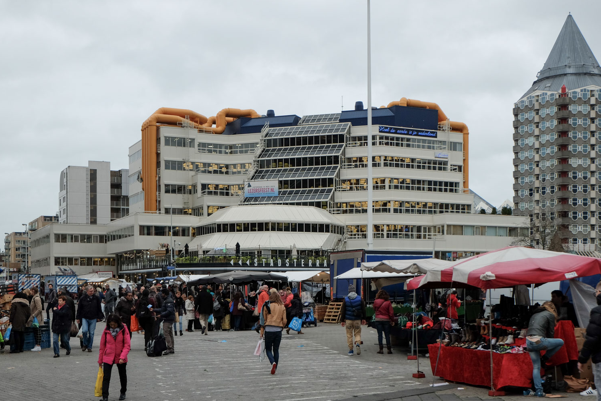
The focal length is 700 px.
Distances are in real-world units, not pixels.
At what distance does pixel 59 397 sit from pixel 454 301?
14740mm

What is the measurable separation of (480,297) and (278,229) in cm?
4583

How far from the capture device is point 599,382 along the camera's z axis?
776 cm

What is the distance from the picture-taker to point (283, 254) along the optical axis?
72.5 meters

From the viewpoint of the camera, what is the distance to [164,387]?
491 inches

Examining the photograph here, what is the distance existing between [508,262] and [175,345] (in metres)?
12.0

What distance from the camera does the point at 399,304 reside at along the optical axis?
29747 millimetres

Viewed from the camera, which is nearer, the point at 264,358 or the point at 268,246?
the point at 264,358

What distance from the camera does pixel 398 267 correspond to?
19.7 metres

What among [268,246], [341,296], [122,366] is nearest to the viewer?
[122,366]

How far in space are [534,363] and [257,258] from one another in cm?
5385

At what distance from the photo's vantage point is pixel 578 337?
11708 mm

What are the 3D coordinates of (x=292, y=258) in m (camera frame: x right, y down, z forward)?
(-0.71, 5.39, 64.89)

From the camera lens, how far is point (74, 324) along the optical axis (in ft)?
62.6

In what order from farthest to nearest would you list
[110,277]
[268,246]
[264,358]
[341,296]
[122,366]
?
[268,246] → [110,277] → [341,296] → [264,358] → [122,366]

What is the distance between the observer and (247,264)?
6264cm

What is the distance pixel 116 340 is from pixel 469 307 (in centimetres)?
1776

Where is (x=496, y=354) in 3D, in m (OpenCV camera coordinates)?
(3.26, 2.56, 11.57)

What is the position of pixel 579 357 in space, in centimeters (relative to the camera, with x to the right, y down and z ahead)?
(314, 177, 782)

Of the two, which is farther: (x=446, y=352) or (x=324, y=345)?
(x=324, y=345)

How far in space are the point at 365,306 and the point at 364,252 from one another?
86.6 inches

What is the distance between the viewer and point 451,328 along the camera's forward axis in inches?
633

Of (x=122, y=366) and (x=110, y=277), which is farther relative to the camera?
(x=110, y=277)
